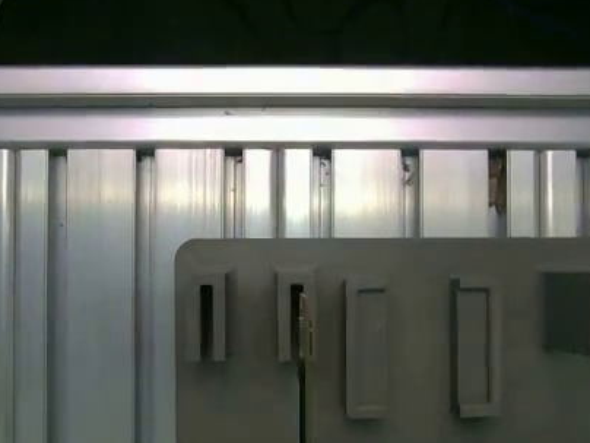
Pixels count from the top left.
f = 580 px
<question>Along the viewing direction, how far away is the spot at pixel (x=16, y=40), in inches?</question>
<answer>About 43.3 in.</answer>
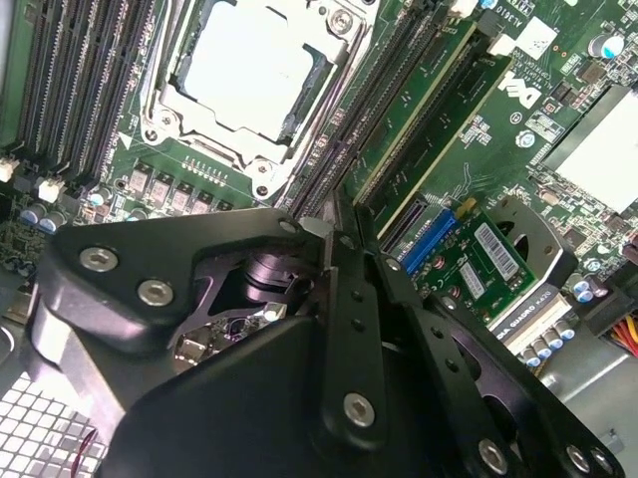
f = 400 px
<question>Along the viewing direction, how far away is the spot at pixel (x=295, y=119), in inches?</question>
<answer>About 6.7 in.</answer>
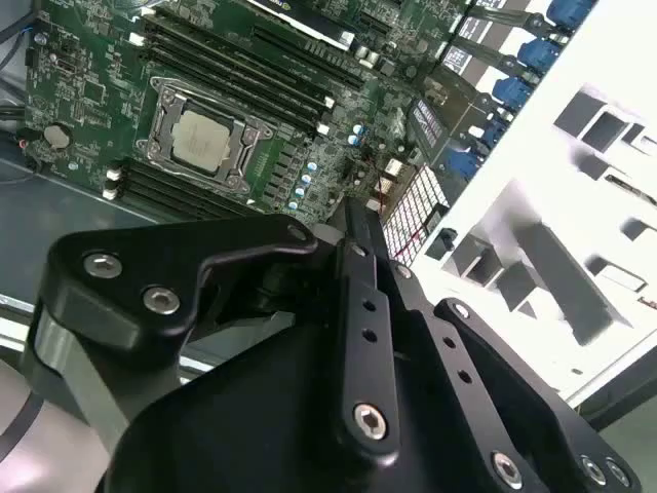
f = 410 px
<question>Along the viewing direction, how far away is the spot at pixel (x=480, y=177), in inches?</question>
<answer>About 7.5 in.</answer>
